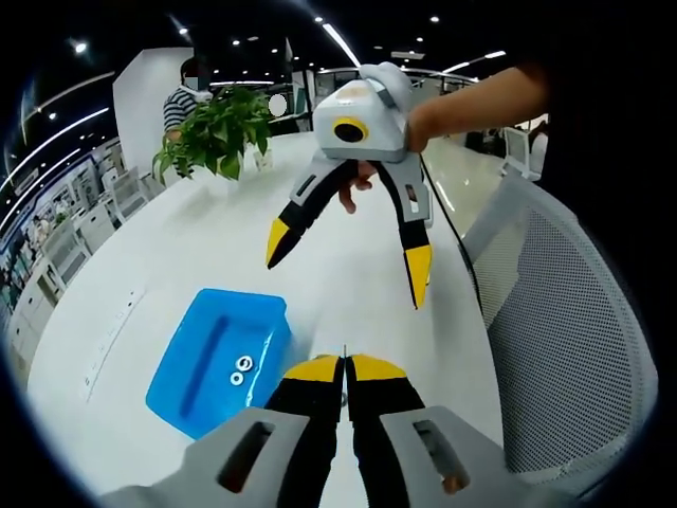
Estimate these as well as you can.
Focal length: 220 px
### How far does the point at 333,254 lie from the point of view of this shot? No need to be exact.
14 inches

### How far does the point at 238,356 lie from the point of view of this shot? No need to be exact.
9 inches

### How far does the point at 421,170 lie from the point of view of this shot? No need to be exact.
7 inches

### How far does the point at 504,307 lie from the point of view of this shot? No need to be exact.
10 inches

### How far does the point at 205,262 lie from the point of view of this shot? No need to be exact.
14 inches

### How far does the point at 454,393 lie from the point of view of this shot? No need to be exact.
7 inches

